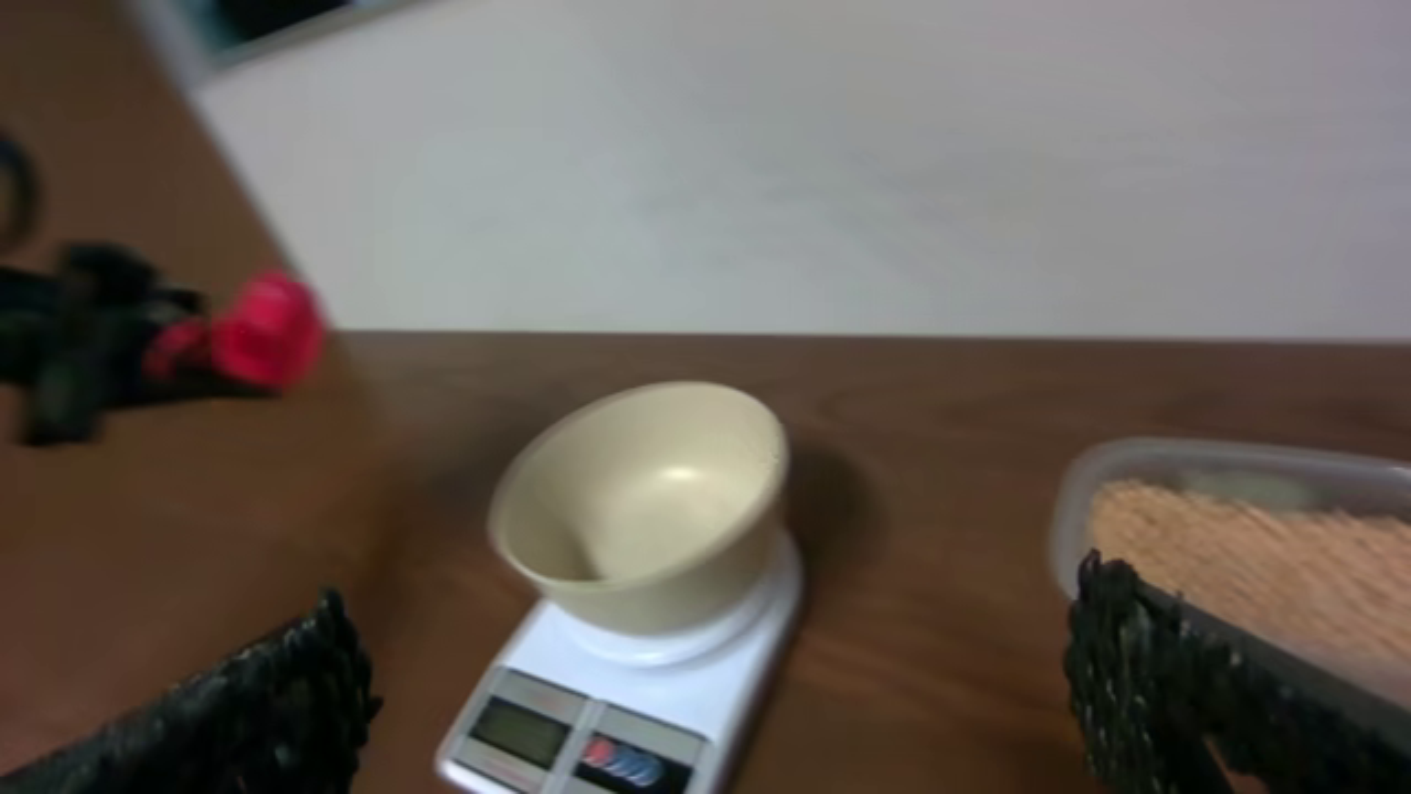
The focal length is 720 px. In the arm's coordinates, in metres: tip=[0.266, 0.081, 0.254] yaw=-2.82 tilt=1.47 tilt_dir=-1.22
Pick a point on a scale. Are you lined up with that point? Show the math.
Scale: pixel (605, 713)
Spot straight below the gripper: below the image
Offset right in the image ~ -0.116 m
Offset up in the image ~ 0.175 m
Image right, in the arm's axes = (cos(yaw), sin(yaw)) = (cos(-2.82), sin(-2.82)) = (-0.949, -0.316)
Image up, in the arm's axes = (-sin(yaw), cos(yaw)) = (0.316, -0.949)
Move = offset right * image right + offset up * image up = -0.116 * (-0.949, -0.316) + 0.175 * (0.316, -0.949) = (0.165, -0.129) m
New position = tip + move = (0.266, 0.081) + (0.165, -0.129) = (0.431, -0.048) m
Length of the move = sqrt(0.165**2 + (-0.129)**2) = 0.209 m
Lined up (within 0.02 m)? 0.209 >= 0.02, so no
